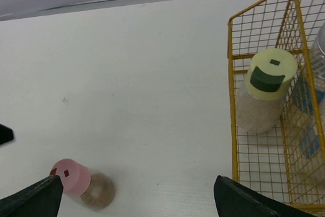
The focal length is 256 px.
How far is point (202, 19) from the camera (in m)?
0.51
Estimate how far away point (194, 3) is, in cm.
52.9
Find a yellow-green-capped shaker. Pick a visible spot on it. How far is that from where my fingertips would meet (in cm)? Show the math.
Where the fingertips would meet: pixel (136, 180), depth ≈ 14.9 cm
Yellow-green-capped shaker: pixel (264, 87), depth ≈ 26.8 cm
Forward = object depth − fingertip depth = 26.8 − 14.9 = 11.9 cm
Right of the fingertips ≈ 13.6 cm
Down from the fingertips ≈ -8.1 cm
Total distance = √(forward² + right² + down²) = √(11.9² + 13.6² + (-8.1)²) = 19.8 cm
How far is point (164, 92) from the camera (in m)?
0.47
